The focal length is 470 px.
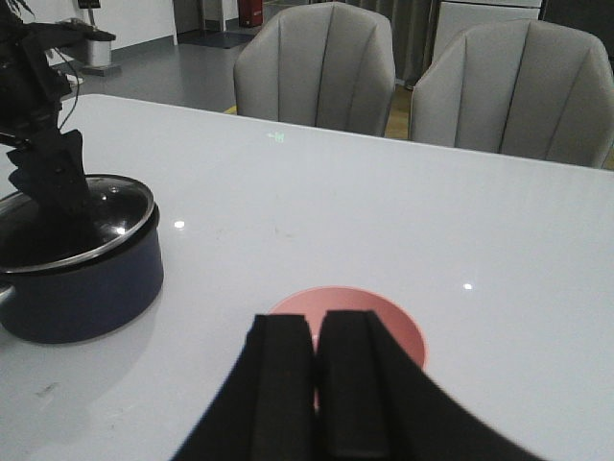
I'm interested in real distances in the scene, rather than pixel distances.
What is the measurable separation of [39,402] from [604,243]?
2.118ft

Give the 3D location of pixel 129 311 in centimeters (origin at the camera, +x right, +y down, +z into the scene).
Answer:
(-16.6, 8.7, 45.0)

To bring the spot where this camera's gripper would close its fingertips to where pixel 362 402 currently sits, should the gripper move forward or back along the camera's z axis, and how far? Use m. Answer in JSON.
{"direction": "back", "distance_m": 0.038}

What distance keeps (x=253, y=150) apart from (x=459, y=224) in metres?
0.387

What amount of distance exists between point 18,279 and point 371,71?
3.448 ft

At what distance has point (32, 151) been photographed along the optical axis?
1.238ft

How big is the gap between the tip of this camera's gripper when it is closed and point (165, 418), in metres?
0.307

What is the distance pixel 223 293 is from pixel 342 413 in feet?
1.443

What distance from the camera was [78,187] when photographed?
0.417 m

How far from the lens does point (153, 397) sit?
1.280ft

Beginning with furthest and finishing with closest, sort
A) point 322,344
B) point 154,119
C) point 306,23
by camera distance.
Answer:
1. point 306,23
2. point 154,119
3. point 322,344

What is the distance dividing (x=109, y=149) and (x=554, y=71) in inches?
38.88

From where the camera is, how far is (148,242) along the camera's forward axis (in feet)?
1.444

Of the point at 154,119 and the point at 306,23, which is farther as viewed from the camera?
the point at 306,23

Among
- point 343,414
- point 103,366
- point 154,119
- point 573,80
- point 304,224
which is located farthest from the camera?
point 573,80

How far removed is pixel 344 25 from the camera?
1322 millimetres

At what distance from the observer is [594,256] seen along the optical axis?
1.902 ft

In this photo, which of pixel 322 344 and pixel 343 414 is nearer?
pixel 343 414

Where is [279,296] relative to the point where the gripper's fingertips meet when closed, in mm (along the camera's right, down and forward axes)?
(-29, 50, 385)

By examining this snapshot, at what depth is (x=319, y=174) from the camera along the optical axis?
766mm

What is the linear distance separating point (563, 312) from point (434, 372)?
6.81 inches

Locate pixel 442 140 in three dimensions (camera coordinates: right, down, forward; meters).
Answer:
(0.354, -0.201, 1.213)

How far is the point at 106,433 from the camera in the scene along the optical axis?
1.183 feet

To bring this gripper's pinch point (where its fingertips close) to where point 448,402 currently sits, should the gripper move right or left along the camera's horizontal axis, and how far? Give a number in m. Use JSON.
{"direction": "right", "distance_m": 0.021}

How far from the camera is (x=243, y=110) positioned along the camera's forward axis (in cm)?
140.1

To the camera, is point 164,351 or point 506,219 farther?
point 506,219

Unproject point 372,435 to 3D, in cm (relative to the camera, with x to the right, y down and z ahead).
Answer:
(1.0, 3.3, 7.2)
